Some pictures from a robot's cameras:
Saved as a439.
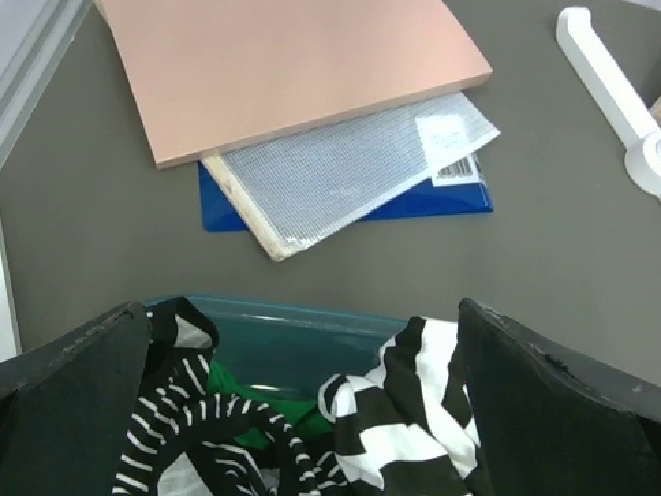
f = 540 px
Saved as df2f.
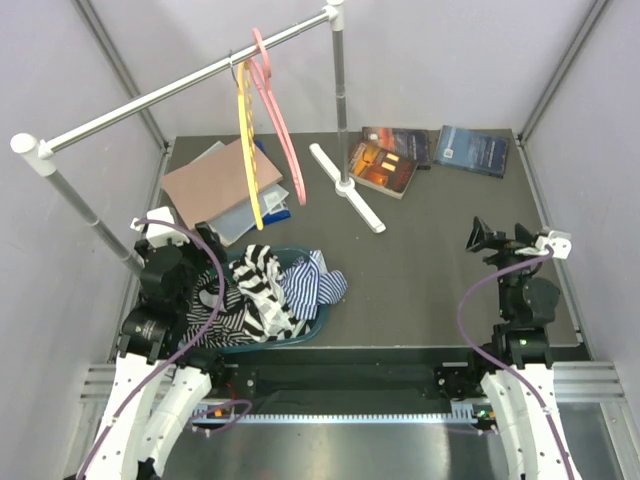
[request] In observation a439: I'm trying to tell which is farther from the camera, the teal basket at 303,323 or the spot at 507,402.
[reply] The teal basket at 303,323
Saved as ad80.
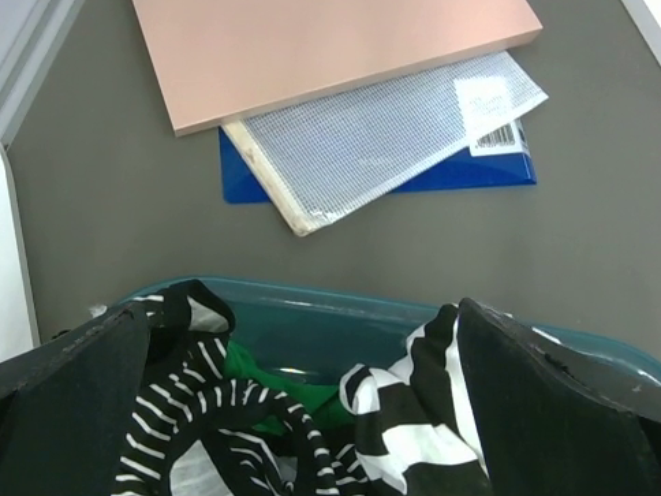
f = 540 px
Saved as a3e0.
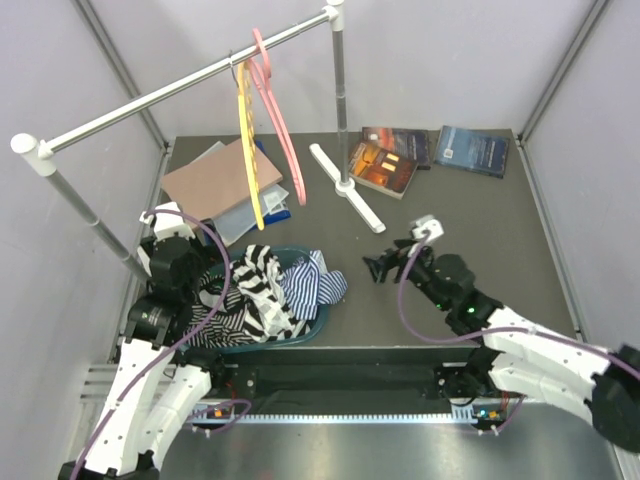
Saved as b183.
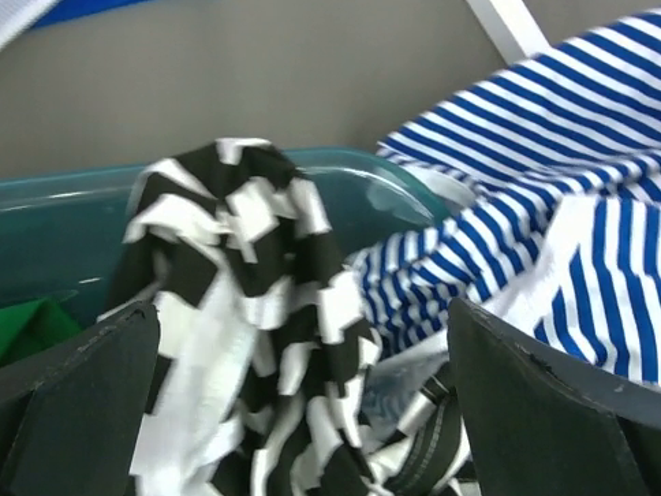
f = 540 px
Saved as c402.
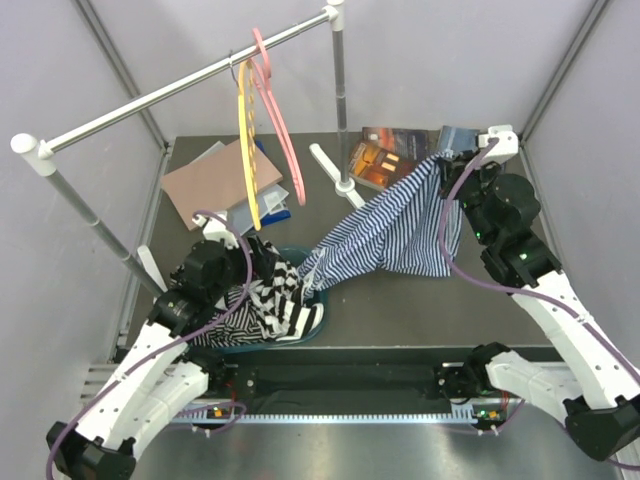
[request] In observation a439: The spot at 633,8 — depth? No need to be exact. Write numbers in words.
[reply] Sixty-two centimetres
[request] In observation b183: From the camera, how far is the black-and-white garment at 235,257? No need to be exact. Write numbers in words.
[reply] Nineteen centimetres
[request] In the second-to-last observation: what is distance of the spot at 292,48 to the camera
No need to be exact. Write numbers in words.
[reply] Thirty-five centimetres
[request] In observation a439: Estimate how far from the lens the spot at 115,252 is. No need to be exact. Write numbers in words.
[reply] Thirty-nine centimetres
